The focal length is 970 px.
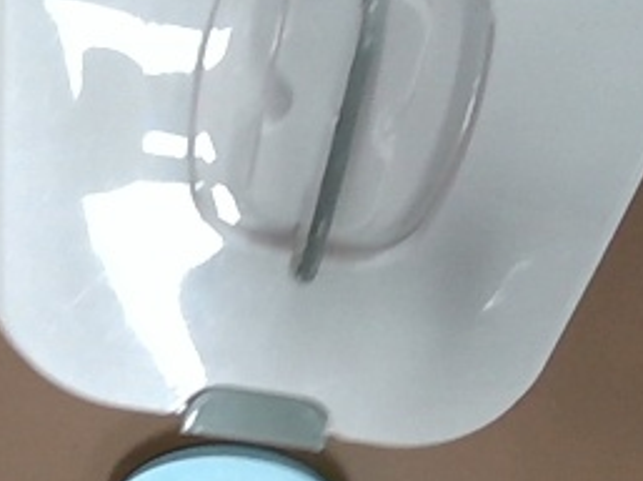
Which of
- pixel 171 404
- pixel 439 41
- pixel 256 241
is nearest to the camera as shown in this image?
pixel 439 41

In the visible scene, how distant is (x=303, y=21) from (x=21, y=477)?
491mm

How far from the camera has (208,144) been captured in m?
0.354

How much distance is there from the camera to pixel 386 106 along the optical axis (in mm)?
344

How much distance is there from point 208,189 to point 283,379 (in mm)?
101

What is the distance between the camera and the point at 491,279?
38.9 centimetres

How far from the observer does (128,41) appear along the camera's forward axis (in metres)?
0.332

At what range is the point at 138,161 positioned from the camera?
1.176 feet

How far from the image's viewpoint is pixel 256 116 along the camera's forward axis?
347 mm

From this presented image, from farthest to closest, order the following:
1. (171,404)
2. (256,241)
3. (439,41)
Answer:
(171,404) > (256,241) > (439,41)

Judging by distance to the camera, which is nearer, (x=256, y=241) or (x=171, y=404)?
(x=256, y=241)

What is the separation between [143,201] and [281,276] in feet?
0.202

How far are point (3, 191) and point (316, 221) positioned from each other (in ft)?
0.381

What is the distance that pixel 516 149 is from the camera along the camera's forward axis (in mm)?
355

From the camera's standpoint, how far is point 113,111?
0.347m

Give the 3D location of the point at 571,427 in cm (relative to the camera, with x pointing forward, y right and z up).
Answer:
(66.9, 17.7, -13.2)

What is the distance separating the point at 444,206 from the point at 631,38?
89 millimetres

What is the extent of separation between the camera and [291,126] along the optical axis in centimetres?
35.0

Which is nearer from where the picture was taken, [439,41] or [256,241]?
[439,41]

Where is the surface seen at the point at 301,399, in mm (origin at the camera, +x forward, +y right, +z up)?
(430, -9, -71)

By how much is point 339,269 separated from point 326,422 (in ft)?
0.287

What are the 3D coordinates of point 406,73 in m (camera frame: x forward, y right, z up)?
(0.338, 0.029, 0.056)
